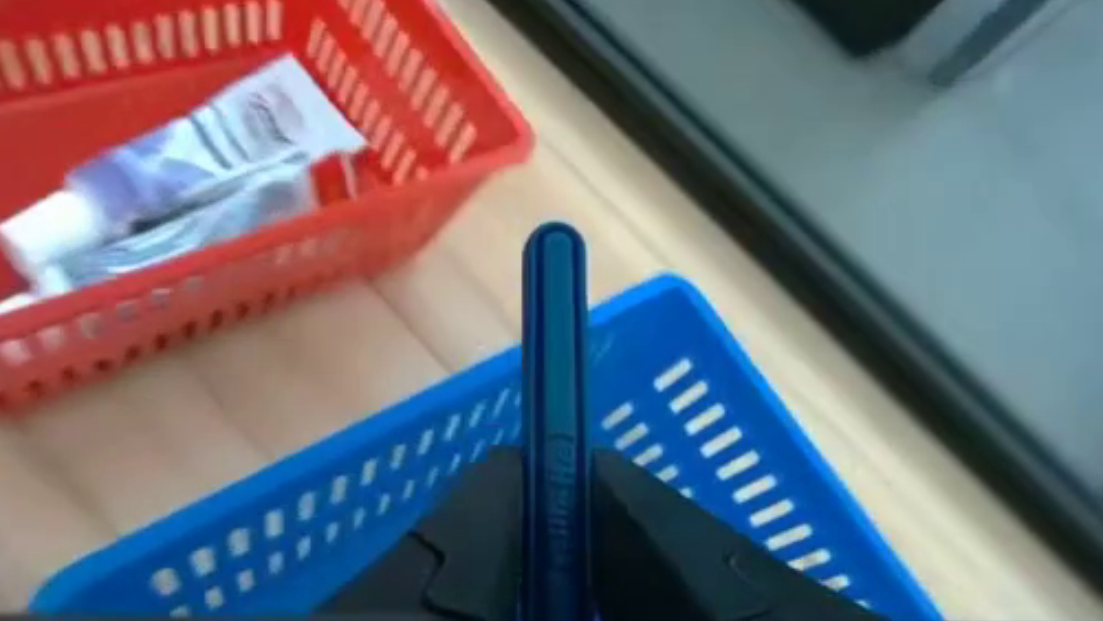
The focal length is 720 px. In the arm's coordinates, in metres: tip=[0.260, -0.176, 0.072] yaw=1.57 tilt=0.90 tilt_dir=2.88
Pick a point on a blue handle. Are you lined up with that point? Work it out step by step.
Blue handle: pixel (553, 483)
Spot straight below the gripper: (431, 585)
Gap right in the picture: about -0.008 m (measured parallel to the ground, though from here the point appears right of the landing spot)
Gap up in the picture: about -0.007 m (measured parallel to the ground, though from here the point appears above the landing spot)
Picture right, in the arm's axes = (cos(yaw), sin(yaw)) = (cos(1.57), sin(1.57)) = (0.001, 1.000)
Picture up, in the arm's axes = (-sin(yaw), cos(yaw)) = (-1.000, 0.001)
Move = gap right * picture right + gap up * picture up = -0.008 * (0.001, 1.000) + (-0.007) * (-1.000, 0.001) = (0.007, -0.008) m
Goal = tip + move = (0.260, -0.176) + (0.007, -0.008) = (0.267, -0.184) m
Distance to move = sqrt(0.007^2 + (-0.008)^2) = 0.011 m
Lined up (within 0.02 m)? 0.011 < 0.02, so yes
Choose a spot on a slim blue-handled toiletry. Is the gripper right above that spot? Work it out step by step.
Slim blue-handled toiletry: pixel (553, 393)
Spot straight below the gripper: (431, 585)
Gap right in the picture: about -0.007 m (measured parallel to the ground, though from here the point appears right of the landing spot)
Gap up in the picture: about 0.006 m
Picture right, in the arm's axes = (cos(yaw), sin(yaw)) = (cos(1.57), sin(1.57)) = (0.001, 1.000)
Picture up, in the arm's axes = (-sin(yaw), cos(yaw)) = (-1.000, 0.001)
Move = gap right * picture right + gap up * picture up = -0.007 * (0.001, 1.000) + 0.006 * (-1.000, 0.001) = (-0.006, -0.007) m
Goal = tip + move = (0.260, -0.176) + (-0.006, -0.007) = (0.254, -0.183) m
Distance to move = sqrt((-0.006)^2 + (-0.007)^2) = 0.009 m
Lined up (within 0.02 m)? 0.009 < 0.02, so yes
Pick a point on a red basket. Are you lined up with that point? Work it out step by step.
Red basket: pixel (128, 84)
Spot straight below the gripper: (431, 585)
Gap right in the picture: about -0.104 m
Gap up in the picture: about 0.140 m
Picture right, in the arm's axes = (cos(yaw), sin(yaw)) = (cos(1.57), sin(1.57)) = (0.001, 1.000)
Picture up, in the arm's axes = (-sin(yaw), cos(yaw)) = (-1.000, 0.001)
Move = gap right * picture right + gap up * picture up = -0.104 * (0.001, 1.000) + 0.140 * (-1.000, 0.001) = (-0.140, -0.104) m
Goal = tip + move = (0.260, -0.176) + (-0.140, -0.104) = (0.120, -0.280) m
Distance to move = sqrt((-0.140)^2 + (-0.104)^2) = 0.174 m
Lined up (within 0.02 m)? 0.174 >= 0.02, so no
